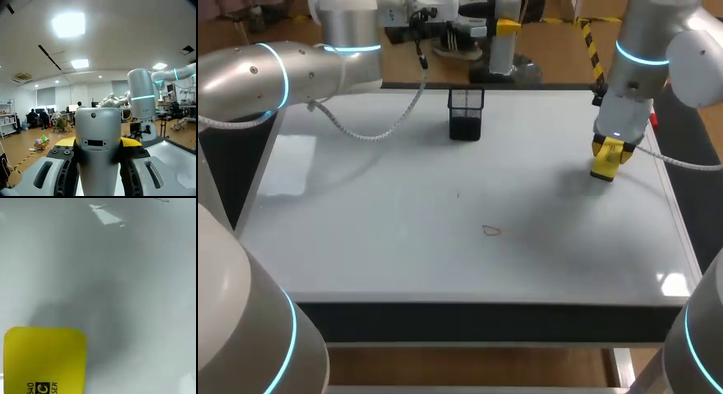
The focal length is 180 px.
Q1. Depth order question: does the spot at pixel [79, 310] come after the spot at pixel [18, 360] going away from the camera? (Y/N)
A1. Y.

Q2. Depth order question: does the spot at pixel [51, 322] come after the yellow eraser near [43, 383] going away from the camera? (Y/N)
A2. Y.

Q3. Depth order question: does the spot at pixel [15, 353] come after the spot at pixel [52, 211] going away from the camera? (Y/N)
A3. N.

